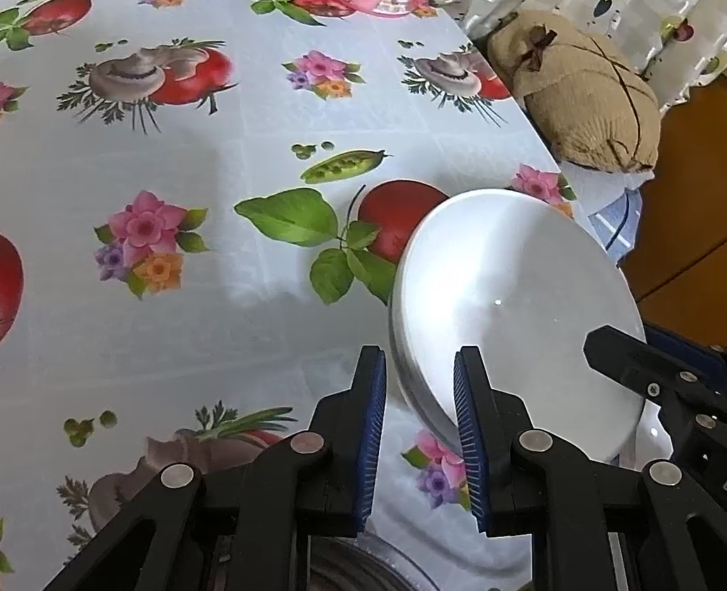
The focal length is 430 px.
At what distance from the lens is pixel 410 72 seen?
0.971 feet

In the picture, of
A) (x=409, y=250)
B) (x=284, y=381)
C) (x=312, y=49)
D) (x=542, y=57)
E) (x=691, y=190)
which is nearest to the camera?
(x=409, y=250)

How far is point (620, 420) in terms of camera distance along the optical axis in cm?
13.9

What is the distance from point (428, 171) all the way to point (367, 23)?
17.3cm

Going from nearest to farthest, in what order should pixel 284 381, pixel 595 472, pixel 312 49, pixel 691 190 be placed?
pixel 595 472
pixel 284 381
pixel 312 49
pixel 691 190

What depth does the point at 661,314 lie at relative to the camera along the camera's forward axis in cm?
83.0

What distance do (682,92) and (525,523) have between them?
851 millimetres

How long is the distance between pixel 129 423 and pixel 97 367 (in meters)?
0.028

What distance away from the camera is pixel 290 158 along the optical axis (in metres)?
0.229

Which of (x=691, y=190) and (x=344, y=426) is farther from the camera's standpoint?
(x=691, y=190)

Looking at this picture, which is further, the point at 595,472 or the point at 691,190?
the point at 691,190

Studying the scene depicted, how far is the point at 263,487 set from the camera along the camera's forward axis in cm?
7.0

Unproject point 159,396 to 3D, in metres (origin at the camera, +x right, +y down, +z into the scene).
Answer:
(-0.085, 0.043, 0.160)

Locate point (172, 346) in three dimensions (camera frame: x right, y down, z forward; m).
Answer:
(-0.082, 0.023, 0.170)

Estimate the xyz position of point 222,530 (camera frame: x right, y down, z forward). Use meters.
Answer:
(-0.029, 0.047, 0.073)

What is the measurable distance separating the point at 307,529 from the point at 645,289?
1.039m

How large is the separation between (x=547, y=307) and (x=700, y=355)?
7.3 cm

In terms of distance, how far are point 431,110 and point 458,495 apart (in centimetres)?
24.7

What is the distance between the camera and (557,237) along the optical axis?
169 mm

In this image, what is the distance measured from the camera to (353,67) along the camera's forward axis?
28.0cm

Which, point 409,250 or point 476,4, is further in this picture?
point 476,4

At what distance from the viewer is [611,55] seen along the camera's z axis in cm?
50.0

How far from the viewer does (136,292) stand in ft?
0.572
